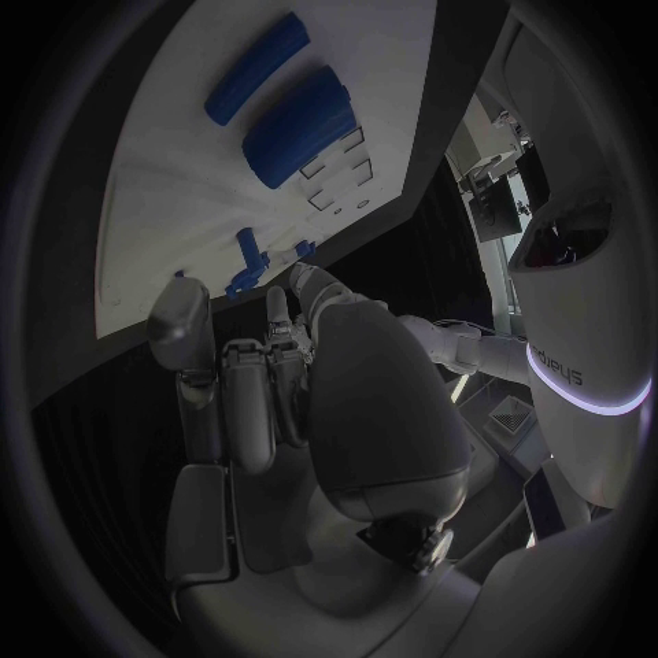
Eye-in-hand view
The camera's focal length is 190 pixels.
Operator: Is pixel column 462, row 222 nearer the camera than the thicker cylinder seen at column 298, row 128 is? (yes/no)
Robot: no
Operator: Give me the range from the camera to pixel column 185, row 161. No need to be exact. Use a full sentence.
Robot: In camera coordinates, pixel column 185, row 161 has a depth of 7 centimeters.
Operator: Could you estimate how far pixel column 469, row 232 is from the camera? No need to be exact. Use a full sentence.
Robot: Looking through the camera, pixel column 469, row 232 is about 104 centimeters away.
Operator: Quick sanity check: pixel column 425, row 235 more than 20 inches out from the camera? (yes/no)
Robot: yes
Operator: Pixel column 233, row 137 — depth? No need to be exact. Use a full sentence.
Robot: The depth of pixel column 233, row 137 is 8 centimeters.
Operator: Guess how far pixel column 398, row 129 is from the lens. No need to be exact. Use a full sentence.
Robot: The distance from the camera to pixel column 398, row 129 is 13 centimeters.
